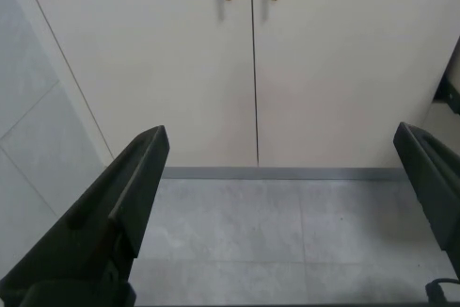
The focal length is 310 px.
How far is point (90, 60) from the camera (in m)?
0.664
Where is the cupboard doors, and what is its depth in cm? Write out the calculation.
Position in the image: (337, 59)
Edges: (256, 71), (443, 71)
Span in pixels = 443 - 256 = 187 px
Actual span ~ 41.3 cm
Distance from the camera = focal length * actual span / span in pixels = 310 * 41.3 / 187 = 68.5 cm
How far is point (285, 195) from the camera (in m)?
0.961
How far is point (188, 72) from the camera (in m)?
0.680
